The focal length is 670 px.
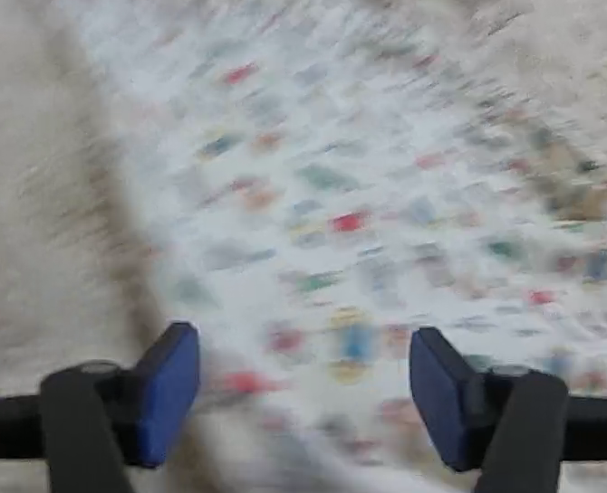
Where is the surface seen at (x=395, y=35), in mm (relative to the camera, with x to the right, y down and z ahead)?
(114, -258, 794)

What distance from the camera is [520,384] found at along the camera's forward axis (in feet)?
0.30

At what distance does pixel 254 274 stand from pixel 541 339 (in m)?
0.14

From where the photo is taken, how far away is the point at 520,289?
31.9 cm

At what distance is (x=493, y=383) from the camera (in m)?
0.10

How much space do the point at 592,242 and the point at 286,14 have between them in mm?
502

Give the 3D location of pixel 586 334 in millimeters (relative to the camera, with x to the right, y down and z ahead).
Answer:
(135, 44, 302)

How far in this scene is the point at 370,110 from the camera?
15.15 inches

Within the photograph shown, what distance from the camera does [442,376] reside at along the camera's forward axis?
0.11 m

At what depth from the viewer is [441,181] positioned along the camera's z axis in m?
0.37

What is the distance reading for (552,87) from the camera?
77.3 cm

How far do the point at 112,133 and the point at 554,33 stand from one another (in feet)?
2.72

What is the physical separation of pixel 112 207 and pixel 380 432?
0.405 ft

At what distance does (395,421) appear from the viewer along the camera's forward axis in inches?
9.64

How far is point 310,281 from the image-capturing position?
0.28 meters

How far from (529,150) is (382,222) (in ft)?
0.66

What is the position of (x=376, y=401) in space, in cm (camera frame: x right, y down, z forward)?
(2.7, 5.9, 25.0)

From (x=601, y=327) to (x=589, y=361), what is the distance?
0.04 m
